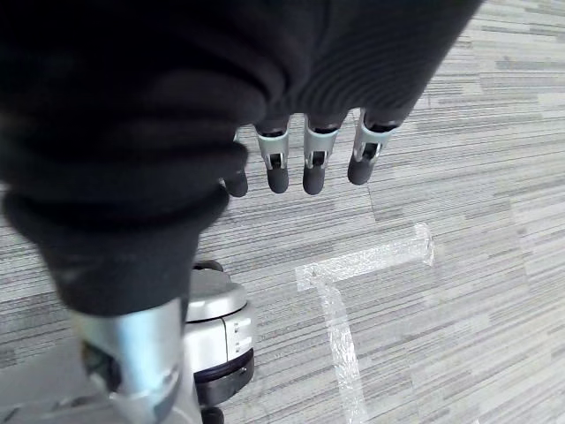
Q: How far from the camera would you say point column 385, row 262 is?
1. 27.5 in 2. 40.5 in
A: 1.
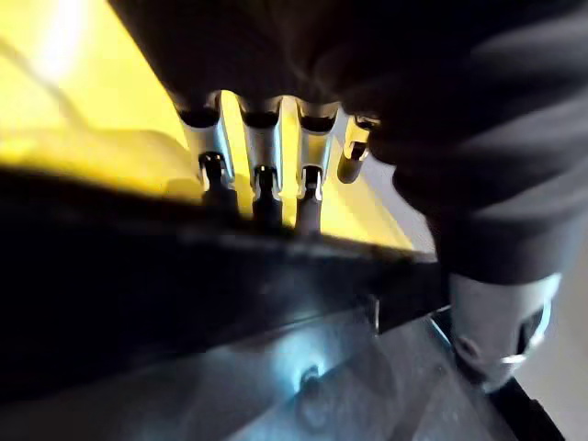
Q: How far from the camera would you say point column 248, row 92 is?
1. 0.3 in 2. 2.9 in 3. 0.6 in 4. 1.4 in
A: 2.
